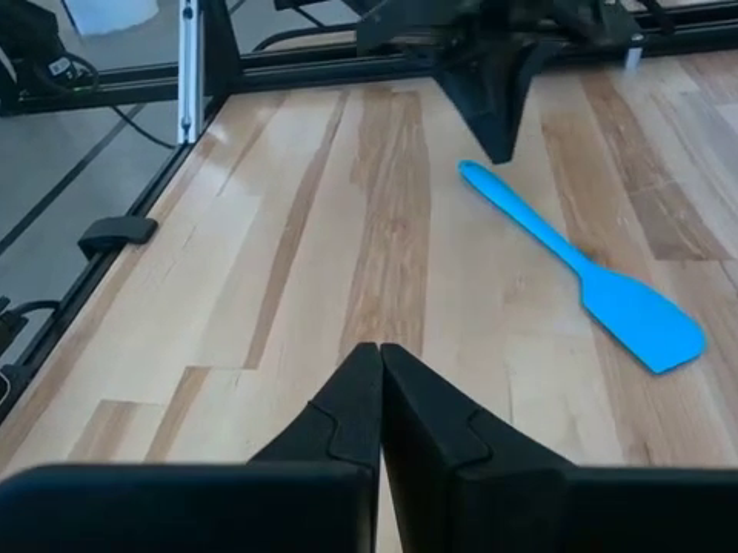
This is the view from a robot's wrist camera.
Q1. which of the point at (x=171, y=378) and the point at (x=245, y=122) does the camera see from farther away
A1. From the camera's viewpoint, the farther of the point at (x=171, y=378) and the point at (x=245, y=122) is the point at (x=245, y=122).

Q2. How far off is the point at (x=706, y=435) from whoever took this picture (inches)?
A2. From the viewpoint of this photo, the point at (x=706, y=435) is 8.9 in away.

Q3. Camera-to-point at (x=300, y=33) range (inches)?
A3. The point at (x=300, y=33) appears at a camera distance of 26.0 in.

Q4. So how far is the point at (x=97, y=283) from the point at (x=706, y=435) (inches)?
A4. From the point at (x=97, y=283) to the point at (x=706, y=435) it is 14.7 in.

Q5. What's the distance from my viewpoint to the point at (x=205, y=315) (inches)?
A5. The z-distance from the camera to the point at (x=205, y=315) is 12.3 in.

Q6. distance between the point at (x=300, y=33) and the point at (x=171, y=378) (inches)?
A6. distance from the point at (x=300, y=33) to the point at (x=171, y=378) is roughly 21.3 in

